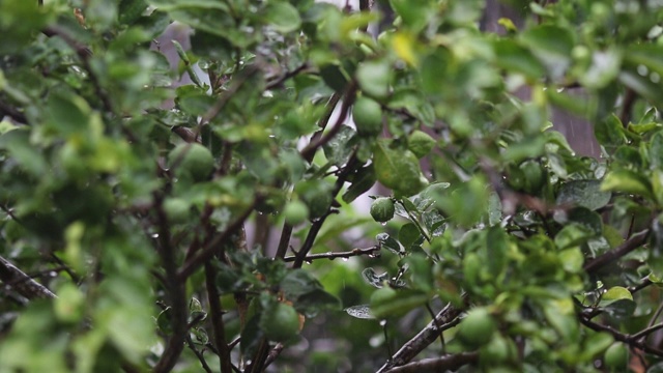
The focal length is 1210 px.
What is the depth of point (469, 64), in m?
0.934
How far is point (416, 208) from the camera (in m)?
1.361
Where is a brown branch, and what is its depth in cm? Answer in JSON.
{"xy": [339, 255], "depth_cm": 142.4}
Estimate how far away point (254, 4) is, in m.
1.079
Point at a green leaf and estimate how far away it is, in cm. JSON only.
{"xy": [396, 302], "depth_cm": 105.9}
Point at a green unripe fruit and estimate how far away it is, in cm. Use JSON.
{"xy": [192, 161], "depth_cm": 104.9}
